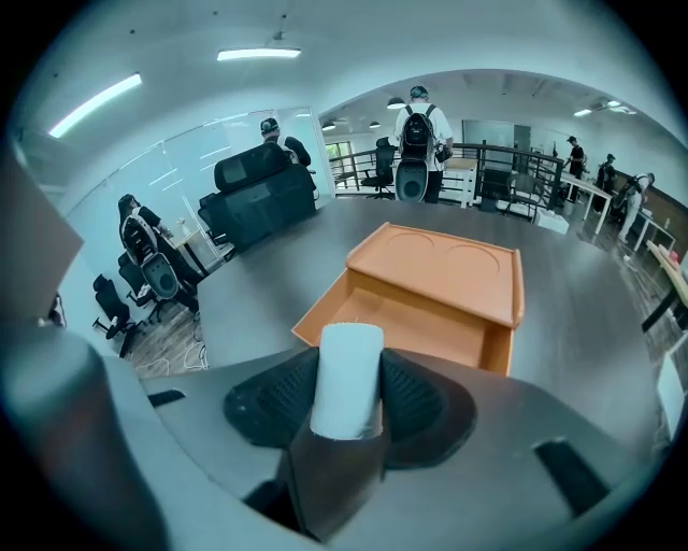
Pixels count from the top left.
- Please tell me the depth of the white cylinder at pixel column 346, row 379 as seen from the camera. Tell me briefly.
- 10.0 centimeters, roughly.
- Give me the depth of the table at pixel column 430, row 267. Answer in a sentence.
- That's 23.5 centimeters.
- In this image, which is closer: the spot at pixel column 221, row 286 or the spot at pixel column 425, row 295? Tell me briefly.
- The spot at pixel column 425, row 295, I think.
